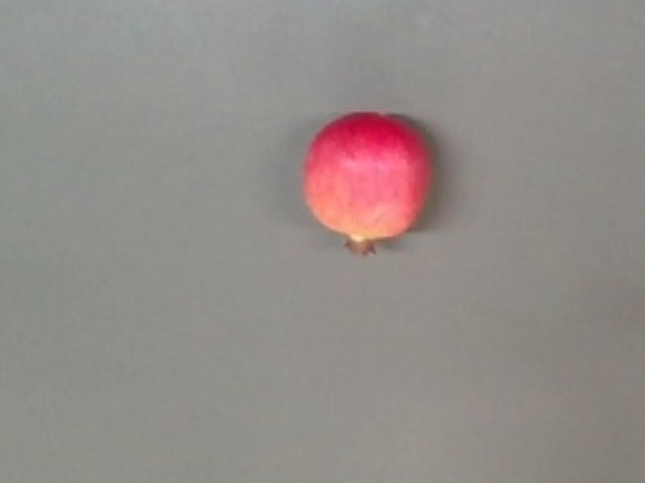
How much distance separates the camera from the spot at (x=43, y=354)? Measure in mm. about 726 mm
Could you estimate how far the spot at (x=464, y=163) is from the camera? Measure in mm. about 623 mm
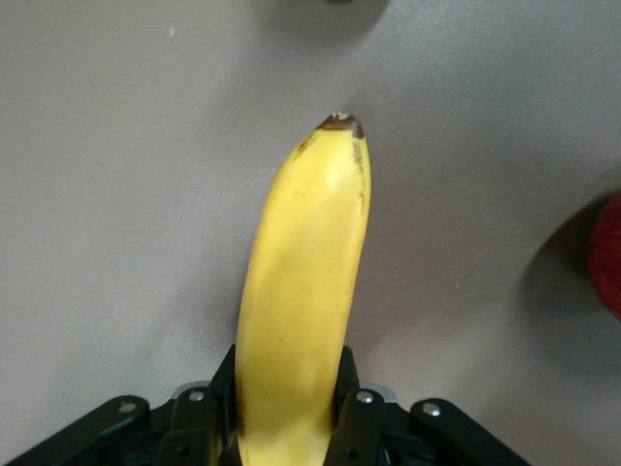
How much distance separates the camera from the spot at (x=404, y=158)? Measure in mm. about 159 mm
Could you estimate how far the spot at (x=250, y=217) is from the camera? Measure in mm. about 166 mm
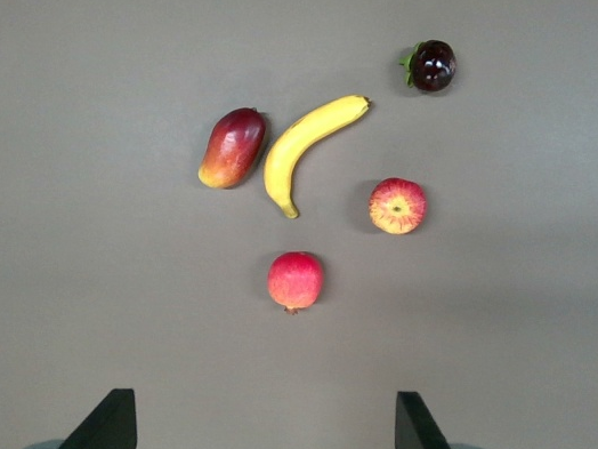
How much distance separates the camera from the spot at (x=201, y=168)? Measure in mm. about 618 mm
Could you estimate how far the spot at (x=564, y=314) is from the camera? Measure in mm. about 615 mm
